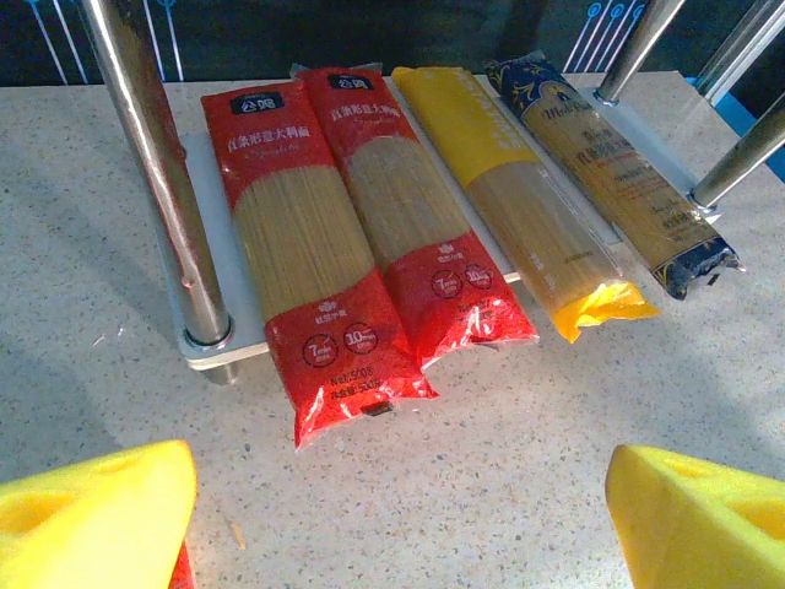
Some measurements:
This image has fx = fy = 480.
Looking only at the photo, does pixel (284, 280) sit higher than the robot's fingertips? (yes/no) yes
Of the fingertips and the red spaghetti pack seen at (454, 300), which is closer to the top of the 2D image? the red spaghetti pack seen at (454, 300)
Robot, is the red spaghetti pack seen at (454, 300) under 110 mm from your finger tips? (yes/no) no
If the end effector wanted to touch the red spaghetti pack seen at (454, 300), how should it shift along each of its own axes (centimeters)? right 3.4 cm; down 6.8 cm; forward 20.0 cm
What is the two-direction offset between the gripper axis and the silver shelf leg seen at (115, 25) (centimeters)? left 7.8 cm; up 7.9 cm
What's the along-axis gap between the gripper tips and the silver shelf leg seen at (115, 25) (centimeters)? 7.8 cm
